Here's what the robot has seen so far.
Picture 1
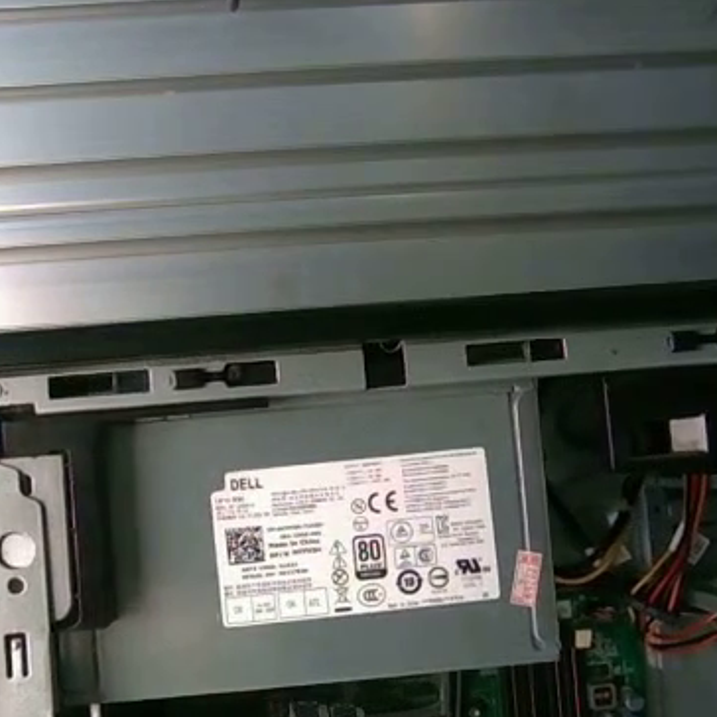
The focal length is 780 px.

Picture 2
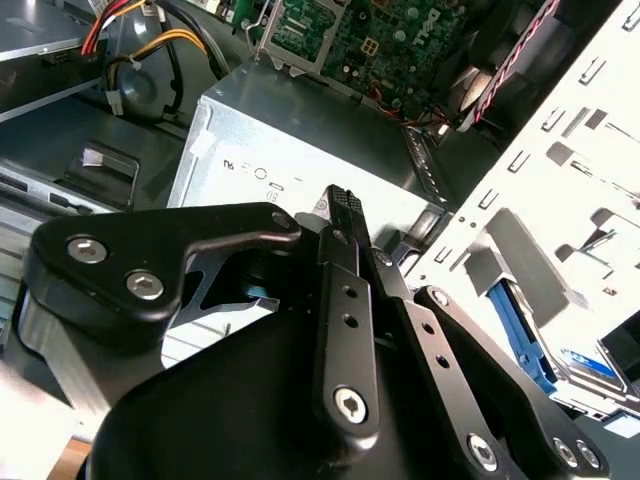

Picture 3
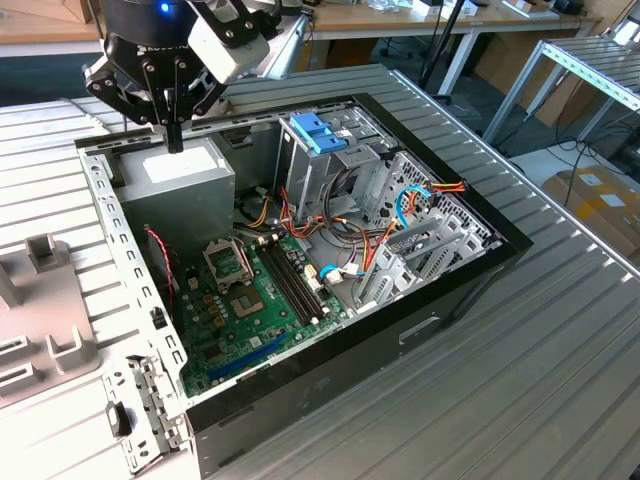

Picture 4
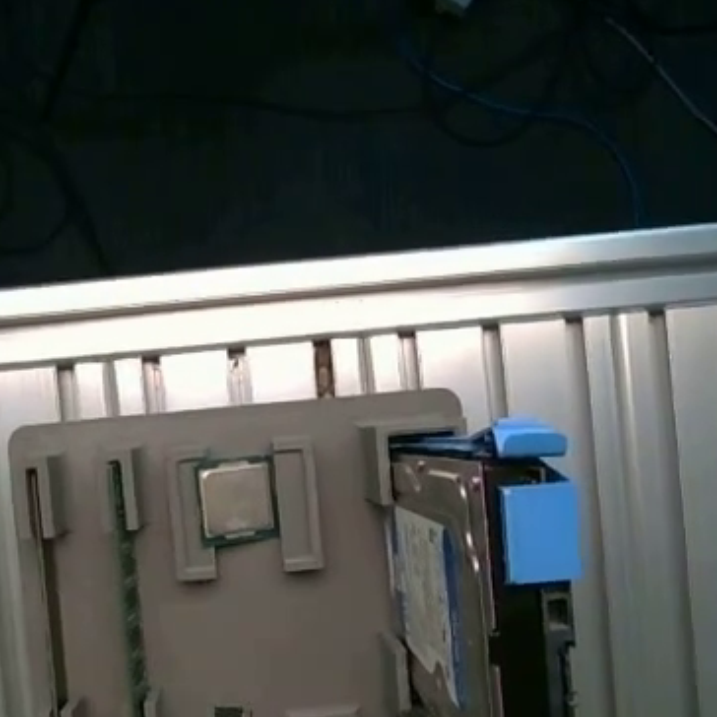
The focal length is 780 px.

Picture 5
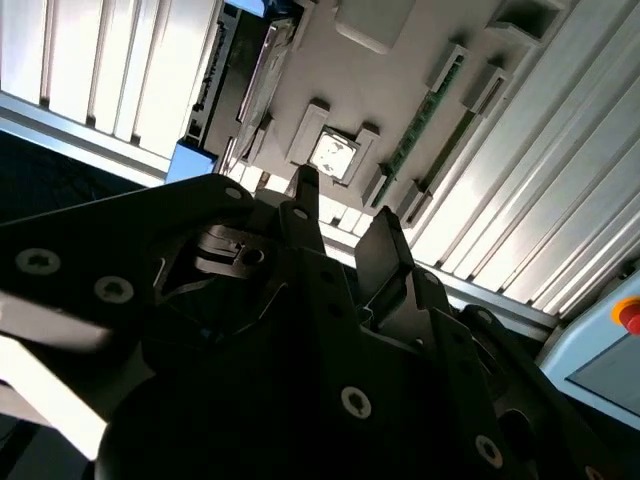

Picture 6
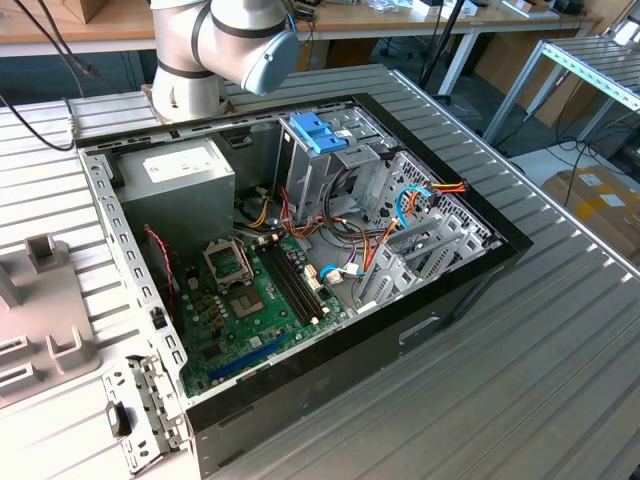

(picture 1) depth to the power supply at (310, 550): 8.5 inches
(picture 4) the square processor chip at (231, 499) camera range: 13.6 inches
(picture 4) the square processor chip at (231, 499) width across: 1.3 inches
